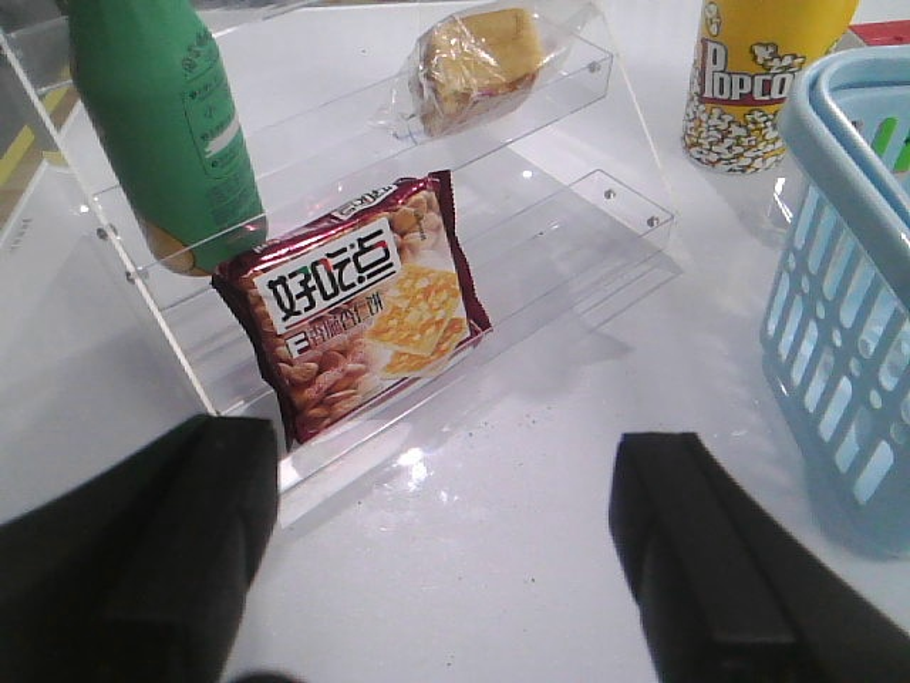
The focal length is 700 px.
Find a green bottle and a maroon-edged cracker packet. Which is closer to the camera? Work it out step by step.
Green bottle: pixel (150, 78), depth ≈ 30.2 cm
Maroon-edged cracker packet: pixel (356, 306), depth ≈ 38.3 cm
Compare the depths: 30.2 < 38.3
Answer: green bottle
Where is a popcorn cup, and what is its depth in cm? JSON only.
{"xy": [754, 46], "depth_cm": 50.3}
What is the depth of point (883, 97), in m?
0.366
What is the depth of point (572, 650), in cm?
34.0
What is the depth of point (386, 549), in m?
0.378
